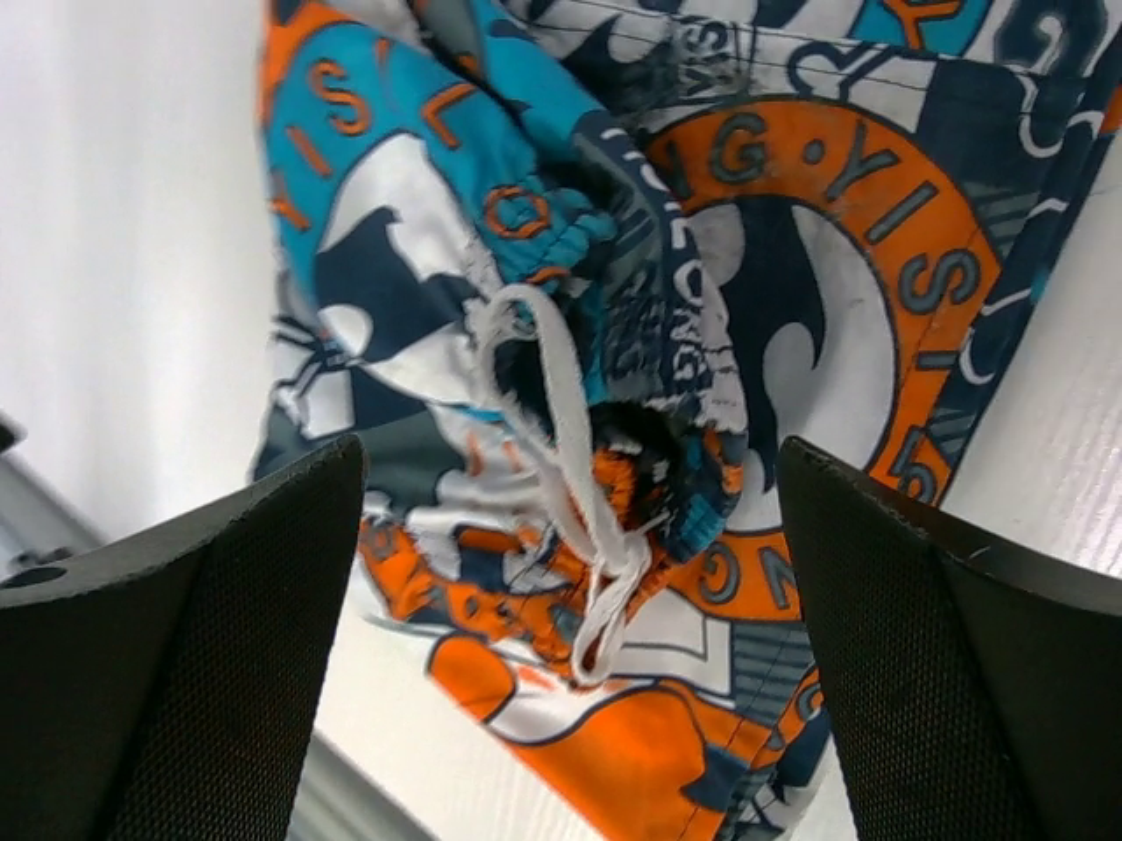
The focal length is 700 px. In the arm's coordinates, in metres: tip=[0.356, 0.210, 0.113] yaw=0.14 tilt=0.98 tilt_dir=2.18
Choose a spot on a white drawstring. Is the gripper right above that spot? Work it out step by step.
White drawstring: pixel (617, 556)
Where the gripper would land: (711, 455)
Offset right in the image ≈ -0.025 m
Offset up in the image ≈ -0.032 m
Image right, in the arm's axes = (cos(yaw), sin(yaw)) = (cos(0.14), sin(0.14)) = (0.990, 0.140)
Image up, in the arm's axes = (-sin(yaw), cos(yaw)) = (-0.140, 0.990)
Move = offset right × image right + offset up × image up = -0.025 × (0.990, 0.140) + (-0.032) × (-0.140, 0.990) = (-0.020, -0.035) m
New position = tip + move = (0.356, 0.210) + (-0.020, -0.035) = (0.336, 0.175) m
Distance to move = √((-0.020)² + (-0.035)²) = 0.040 m
Lined up (within 0.02 m)? 0.040 ≥ 0.02, so no
